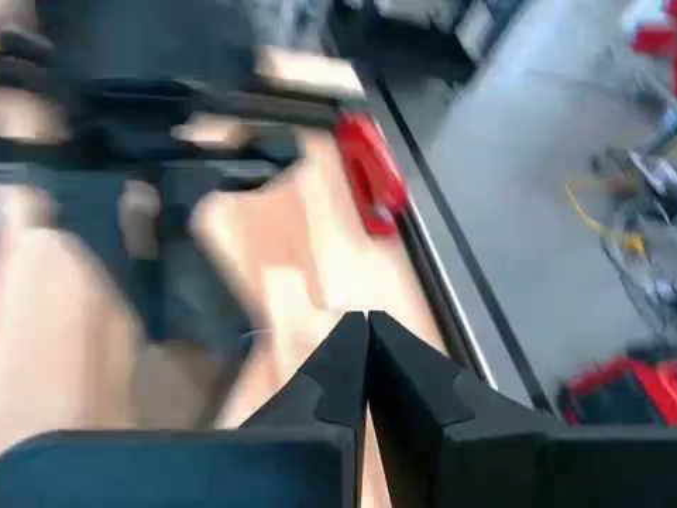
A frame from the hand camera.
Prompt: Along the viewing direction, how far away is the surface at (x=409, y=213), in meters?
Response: 0.662 m.

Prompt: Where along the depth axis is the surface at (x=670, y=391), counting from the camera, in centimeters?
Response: 153.9 cm.

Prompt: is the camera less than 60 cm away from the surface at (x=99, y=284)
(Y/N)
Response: Y.

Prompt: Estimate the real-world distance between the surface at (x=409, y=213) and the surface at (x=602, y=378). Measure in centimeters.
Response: 149.2 cm.

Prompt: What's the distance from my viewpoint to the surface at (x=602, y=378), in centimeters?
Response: 174.3 cm.

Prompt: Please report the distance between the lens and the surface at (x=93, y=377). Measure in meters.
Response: 0.368 m.

